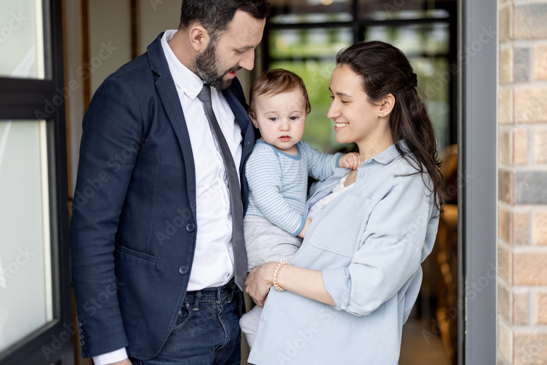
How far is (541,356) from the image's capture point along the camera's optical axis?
1407 millimetres

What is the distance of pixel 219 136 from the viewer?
168 cm

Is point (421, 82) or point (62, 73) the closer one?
point (62, 73)

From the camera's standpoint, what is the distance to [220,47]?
64.0 inches

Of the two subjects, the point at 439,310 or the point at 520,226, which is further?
the point at 439,310

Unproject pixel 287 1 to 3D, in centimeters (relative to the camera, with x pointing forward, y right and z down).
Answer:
(512, 12, -154)

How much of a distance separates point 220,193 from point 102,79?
1.89 metres

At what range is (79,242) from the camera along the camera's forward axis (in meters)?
1.47

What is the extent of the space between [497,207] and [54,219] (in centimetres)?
131

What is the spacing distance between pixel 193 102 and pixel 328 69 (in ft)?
11.4

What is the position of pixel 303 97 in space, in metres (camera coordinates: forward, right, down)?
(1.78, 0.09, -0.25)

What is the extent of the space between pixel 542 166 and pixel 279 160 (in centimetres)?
70

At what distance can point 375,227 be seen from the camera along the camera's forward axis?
149 cm

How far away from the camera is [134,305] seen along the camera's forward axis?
5.15 feet

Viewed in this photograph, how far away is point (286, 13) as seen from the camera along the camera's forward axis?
511cm

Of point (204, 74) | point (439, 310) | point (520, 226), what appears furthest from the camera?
point (439, 310)

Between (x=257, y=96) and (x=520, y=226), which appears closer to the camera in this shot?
(x=520, y=226)

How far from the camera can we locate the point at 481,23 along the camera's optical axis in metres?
1.48

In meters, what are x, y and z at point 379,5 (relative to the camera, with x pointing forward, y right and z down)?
(5.32, 0.93, -1.55)

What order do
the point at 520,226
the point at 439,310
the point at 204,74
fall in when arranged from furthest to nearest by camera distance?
the point at 439,310
the point at 204,74
the point at 520,226

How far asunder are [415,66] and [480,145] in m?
4.17

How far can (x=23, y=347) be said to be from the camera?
1.72 meters

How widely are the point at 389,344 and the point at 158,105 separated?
0.86m
